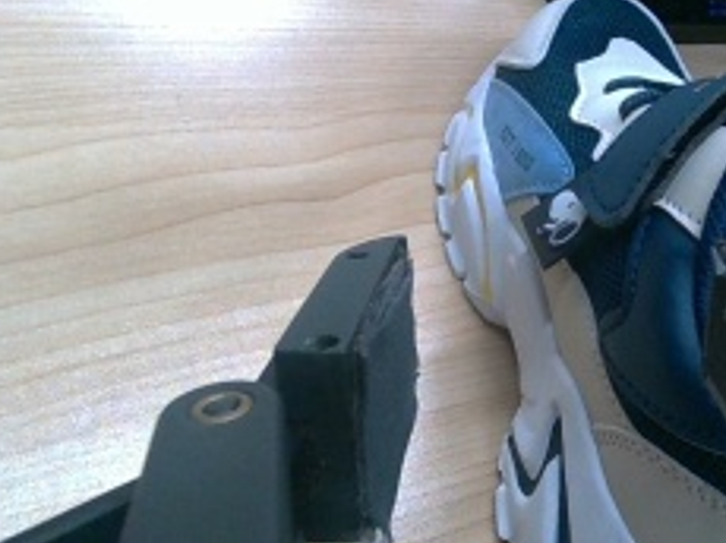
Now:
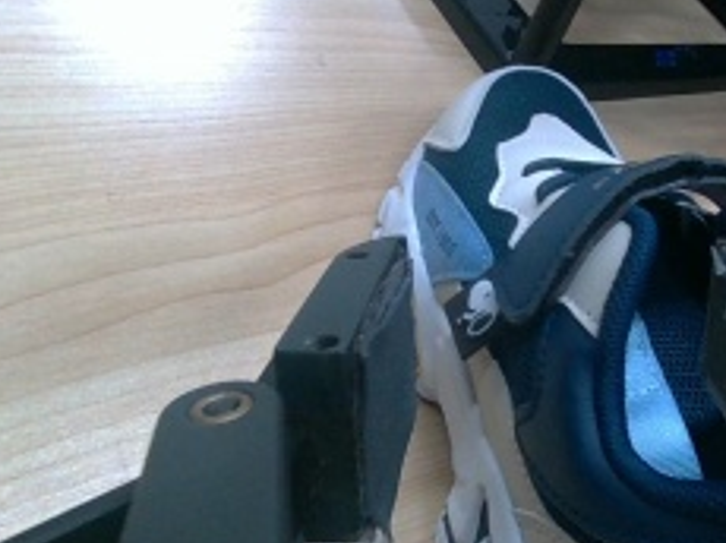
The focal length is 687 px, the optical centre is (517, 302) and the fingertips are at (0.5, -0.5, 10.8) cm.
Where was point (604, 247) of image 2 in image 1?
[707, 149]
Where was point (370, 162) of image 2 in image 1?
[438, 85]
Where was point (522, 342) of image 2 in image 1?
[608, 251]
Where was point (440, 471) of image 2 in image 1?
[505, 395]
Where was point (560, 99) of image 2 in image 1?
[637, 24]
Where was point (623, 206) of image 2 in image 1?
out of view
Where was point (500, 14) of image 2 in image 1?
out of view
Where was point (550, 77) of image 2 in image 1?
[627, 2]
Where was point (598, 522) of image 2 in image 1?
[694, 430]
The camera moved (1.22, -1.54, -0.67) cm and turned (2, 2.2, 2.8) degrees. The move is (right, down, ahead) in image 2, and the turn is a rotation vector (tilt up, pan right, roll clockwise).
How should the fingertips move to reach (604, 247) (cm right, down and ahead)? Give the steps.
In image 1: (707, 149)
Lens distortion: small
Corrected for the turn = (707, 149) rotated by (-2, -2.2, -2.8) degrees = (671, 167)
Parallax in y = 167 - 247 = -80 px
Pixels from centre = 167 - 302 = -135 px
Depth = (focal length * move down - pixels from centre * move ahead) / parallax = (687 * (-1.54) - (-135) * (-0.67)) / (-80) = (-1057.98 - 90.45) / (-80) = -1148.43 / (-80) = 14.4 cm
Right of the camera = (x - centre x) * depth / focal length = (604 - 517) * 14.4 / 687 = 1.8 cm
Down from the camera = (y - centre y) * depth / focal length = (247 - 302) * 14.4 / 687 = -1.2 cm
Offset = (right, down, depth) - fingertips = (1.8, -1.2, 14.4) - (0.5, -0.5, 10.8) = (1.3, -0.7, 3.6) cm
If I closed now, would that point be between the fingertips? no
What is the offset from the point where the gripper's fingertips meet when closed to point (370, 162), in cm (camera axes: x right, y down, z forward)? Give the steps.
In image 1: (438, 85)
Lens distortion: small
Corrected for the turn = (438, 85) rotated by (-2, -2.2, -2.8) degrees = (402, 115)
Parallax in y = 115 - 162 = -47 px
Pixels from centre = 115 - 302 = -187 px
Depth = (focal length * move down - pixels from centre * move ahead) / parallax = (687 * (-1.54) - (-187) * (-0.67)) / (-47) = (-1057.98 - 125.29) / (-47) = -1183.27 / (-47) = 25.2 cm
Right of the camera = (x - centre x) * depth / focal length = (370 - 517) * 25.2 / 687 = -5.4 cm
Down from the camera = (y - centre y) * depth / focal length = (162 - 302) * 25.2 / 687 = -5.1 cm
Offset = (right, down, depth) - fingertips = (-5.4, -5.1, 25.2) - (0.5, -0.5, 10.8) = (-5.9, -4.6, 14.4) cm
If I closed now, would that point be between the fingertips? no
